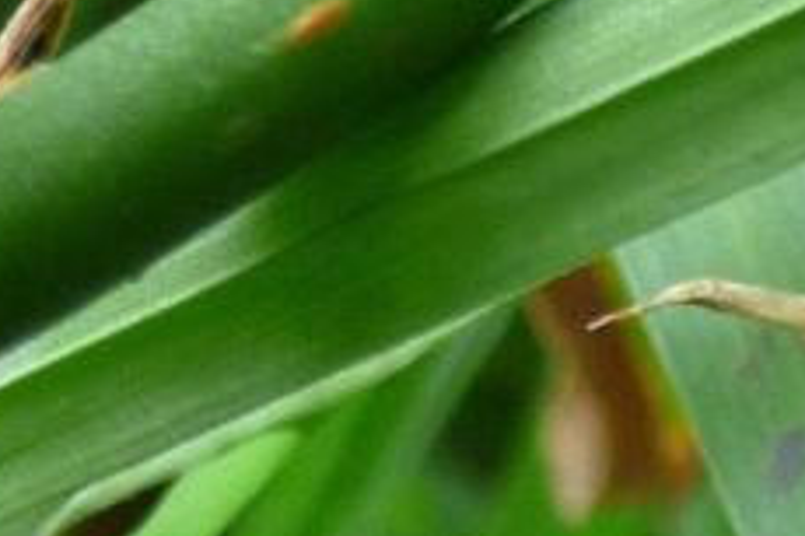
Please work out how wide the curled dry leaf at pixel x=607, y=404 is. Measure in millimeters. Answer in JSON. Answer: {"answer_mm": 6}
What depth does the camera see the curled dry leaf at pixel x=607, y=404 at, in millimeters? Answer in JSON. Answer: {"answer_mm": 199}
